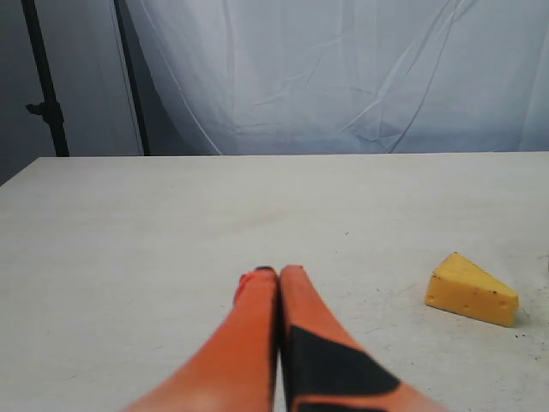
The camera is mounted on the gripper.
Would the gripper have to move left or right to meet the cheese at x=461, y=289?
right
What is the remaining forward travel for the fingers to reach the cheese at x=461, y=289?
20.5 centimetres
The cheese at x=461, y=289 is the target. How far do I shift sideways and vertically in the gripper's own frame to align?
right 15.7 centimetres / down 13.5 centimetres
